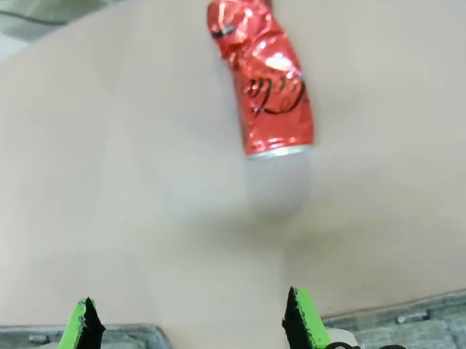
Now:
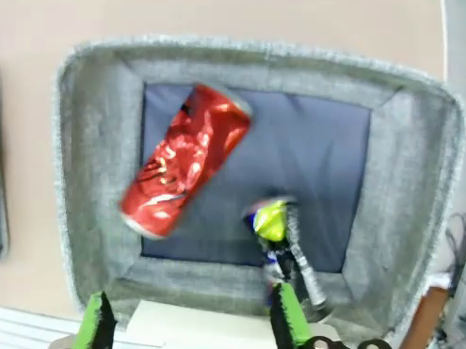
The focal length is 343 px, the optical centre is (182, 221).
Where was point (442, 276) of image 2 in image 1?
out of view
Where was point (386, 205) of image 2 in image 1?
out of view
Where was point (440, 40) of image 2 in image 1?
out of view
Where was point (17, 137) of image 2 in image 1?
out of view
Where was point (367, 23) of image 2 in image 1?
out of view
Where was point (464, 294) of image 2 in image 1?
out of view
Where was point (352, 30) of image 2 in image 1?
out of view
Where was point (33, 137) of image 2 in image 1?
out of view
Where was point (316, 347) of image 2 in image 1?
on the gripper
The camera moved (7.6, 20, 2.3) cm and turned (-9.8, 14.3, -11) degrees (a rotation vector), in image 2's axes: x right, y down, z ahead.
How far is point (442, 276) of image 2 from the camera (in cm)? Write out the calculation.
Match in image 1: out of view, so can't triangulate
Depth ≈ 106.7 cm
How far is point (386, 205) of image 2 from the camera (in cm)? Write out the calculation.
Match in image 1: out of view, so can't triangulate
Depth ≈ 26.4 cm
